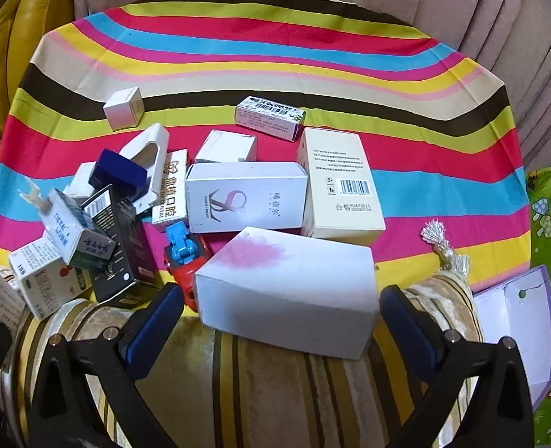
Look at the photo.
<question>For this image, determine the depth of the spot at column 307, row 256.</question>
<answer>5.0 inches</answer>
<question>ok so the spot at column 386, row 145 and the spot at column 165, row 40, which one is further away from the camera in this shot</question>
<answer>the spot at column 165, row 40</answer>
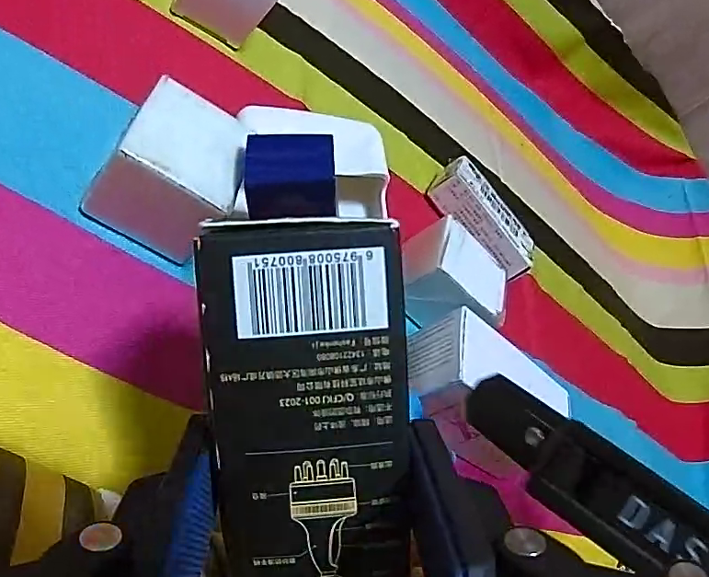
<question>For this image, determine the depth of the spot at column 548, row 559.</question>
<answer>2.9 inches</answer>
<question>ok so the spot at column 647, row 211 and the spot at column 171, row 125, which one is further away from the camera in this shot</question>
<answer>the spot at column 647, row 211</answer>
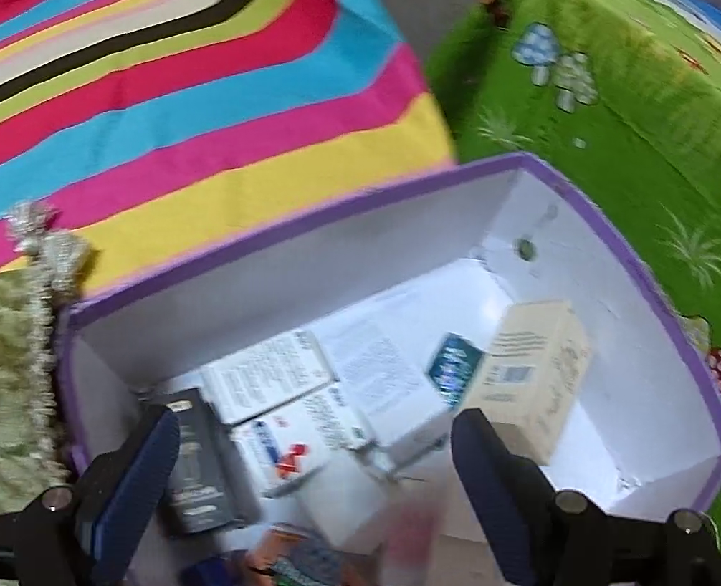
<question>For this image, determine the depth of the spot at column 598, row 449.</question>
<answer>11.1 inches</answer>
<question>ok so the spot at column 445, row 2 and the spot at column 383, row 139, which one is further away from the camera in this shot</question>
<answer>the spot at column 445, row 2</answer>
